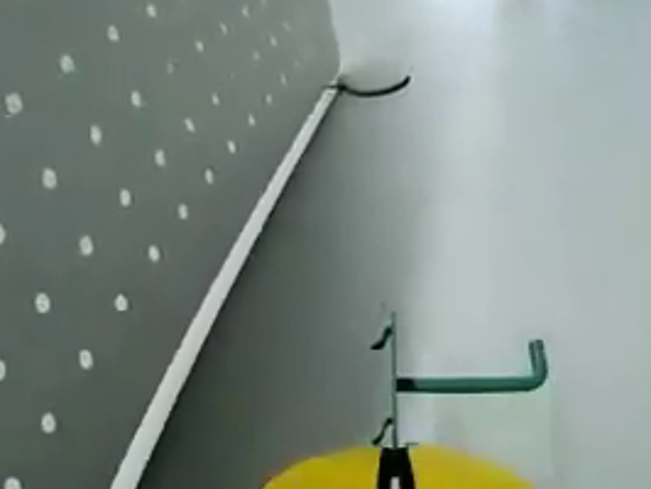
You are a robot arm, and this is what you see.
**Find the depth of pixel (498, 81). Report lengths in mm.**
about 353 millimetres

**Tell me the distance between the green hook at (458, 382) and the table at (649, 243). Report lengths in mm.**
about 112 millimetres

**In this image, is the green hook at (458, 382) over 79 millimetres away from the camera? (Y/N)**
Y

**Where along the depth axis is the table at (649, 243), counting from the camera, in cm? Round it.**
about 20 centimetres

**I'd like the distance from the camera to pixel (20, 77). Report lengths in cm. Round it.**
about 12 centimetres

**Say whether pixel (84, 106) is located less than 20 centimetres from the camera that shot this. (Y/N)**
Y

